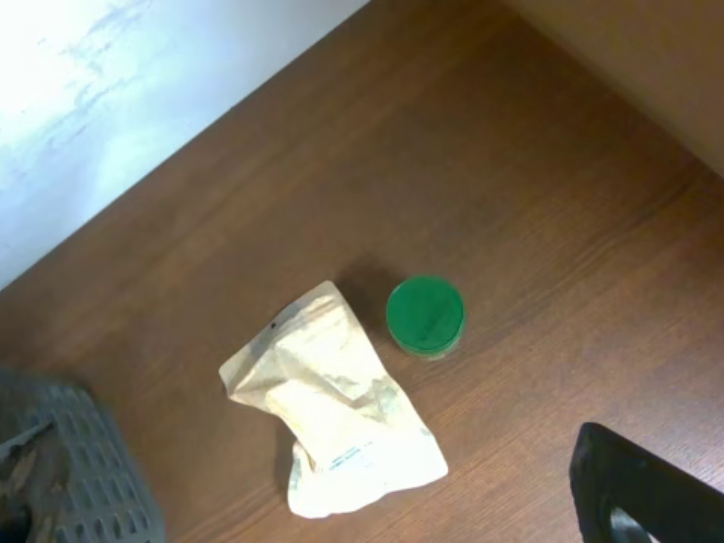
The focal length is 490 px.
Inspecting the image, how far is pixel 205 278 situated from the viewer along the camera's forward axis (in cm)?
55.3

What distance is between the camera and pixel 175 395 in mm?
520

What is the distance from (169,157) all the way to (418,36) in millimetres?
343

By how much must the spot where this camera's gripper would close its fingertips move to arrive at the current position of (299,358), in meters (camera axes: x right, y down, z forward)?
(-0.054, 0.050, 0.383)

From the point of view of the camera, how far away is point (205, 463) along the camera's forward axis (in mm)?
496

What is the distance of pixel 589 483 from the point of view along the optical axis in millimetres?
92

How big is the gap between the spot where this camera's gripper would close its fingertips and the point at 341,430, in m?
0.363

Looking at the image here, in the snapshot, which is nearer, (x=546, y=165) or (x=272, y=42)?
(x=546, y=165)

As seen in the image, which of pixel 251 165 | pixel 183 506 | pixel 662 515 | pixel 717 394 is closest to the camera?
pixel 662 515

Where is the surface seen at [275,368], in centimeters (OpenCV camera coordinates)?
(-8.5, 9.5, 47.2)

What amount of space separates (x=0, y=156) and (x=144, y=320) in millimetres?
224

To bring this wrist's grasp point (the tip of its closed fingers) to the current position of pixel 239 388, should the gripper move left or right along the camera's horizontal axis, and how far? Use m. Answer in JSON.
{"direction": "left", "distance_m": 0.116}

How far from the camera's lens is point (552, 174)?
0.525m

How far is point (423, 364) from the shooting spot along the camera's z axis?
0.490m

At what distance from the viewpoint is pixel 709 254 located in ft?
1.576

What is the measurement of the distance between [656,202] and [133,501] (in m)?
0.585

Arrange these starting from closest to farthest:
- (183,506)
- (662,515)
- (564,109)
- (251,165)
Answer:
(662,515) < (183,506) < (564,109) < (251,165)

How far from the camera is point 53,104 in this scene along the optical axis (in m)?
0.454

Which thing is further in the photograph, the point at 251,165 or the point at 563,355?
the point at 251,165

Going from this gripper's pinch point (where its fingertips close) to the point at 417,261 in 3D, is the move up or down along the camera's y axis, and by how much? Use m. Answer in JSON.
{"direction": "up", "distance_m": 0.045}

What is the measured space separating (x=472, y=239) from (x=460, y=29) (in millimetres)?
265

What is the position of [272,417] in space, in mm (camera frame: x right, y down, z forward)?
(-93, 150, 498)

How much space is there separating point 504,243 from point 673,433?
0.221 metres

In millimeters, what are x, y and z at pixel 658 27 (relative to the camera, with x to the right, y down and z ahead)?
(266, -220, 459)

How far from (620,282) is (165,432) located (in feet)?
1.596

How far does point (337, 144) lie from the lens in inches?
22.58

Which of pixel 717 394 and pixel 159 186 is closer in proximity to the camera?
pixel 717 394
